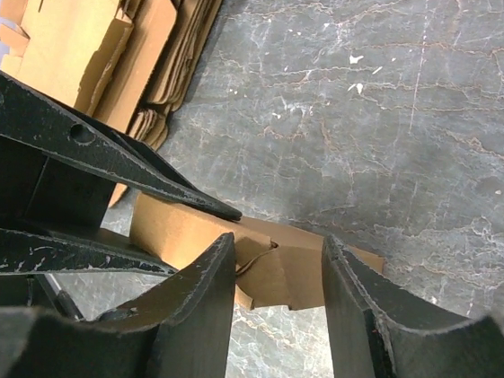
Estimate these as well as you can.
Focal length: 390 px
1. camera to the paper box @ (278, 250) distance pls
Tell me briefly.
Roughly 14.6 centimetres.
